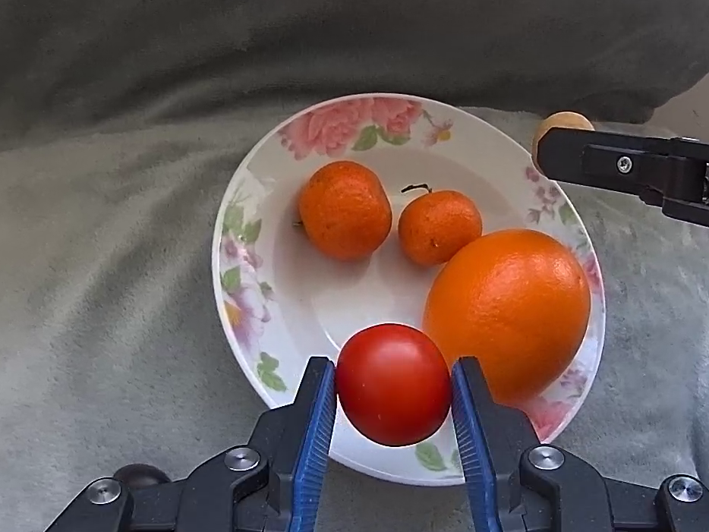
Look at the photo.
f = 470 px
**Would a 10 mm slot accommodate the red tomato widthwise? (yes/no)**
no

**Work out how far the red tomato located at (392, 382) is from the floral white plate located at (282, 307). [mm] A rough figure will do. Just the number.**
79

